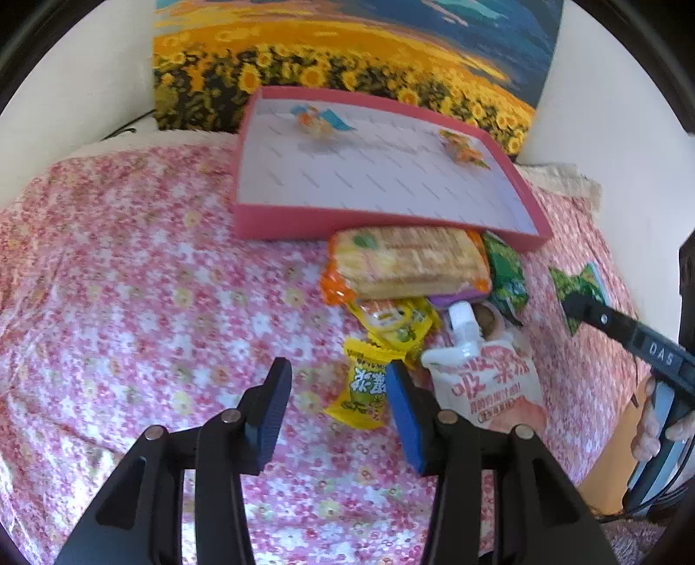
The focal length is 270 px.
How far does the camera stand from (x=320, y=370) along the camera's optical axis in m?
0.14

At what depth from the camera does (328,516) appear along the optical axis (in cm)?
10.0

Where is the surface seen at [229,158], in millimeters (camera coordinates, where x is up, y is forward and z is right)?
(111, 181, -86)

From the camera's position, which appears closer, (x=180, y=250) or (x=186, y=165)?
(x=180, y=250)

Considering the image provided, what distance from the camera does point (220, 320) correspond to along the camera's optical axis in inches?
5.40

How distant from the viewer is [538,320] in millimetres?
188

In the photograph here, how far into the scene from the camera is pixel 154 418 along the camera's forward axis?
0.11 m

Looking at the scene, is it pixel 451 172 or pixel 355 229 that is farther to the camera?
pixel 451 172

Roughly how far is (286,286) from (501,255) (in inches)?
5.82

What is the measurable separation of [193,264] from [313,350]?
0.09 meters

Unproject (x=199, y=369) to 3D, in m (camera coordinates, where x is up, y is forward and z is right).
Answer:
(-0.038, 0.123, -0.072)

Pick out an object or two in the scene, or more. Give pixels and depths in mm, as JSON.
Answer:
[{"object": "pink box", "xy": [278, 224], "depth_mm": 141}, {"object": "cracker pack", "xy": [408, 265], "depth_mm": 130}]

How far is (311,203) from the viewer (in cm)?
17.7

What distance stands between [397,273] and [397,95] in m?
0.23

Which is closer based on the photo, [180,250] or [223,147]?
[180,250]

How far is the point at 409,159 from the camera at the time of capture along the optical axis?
0.23 metres

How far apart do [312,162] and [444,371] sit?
17.7 cm

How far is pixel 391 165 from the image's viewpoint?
0.700 ft
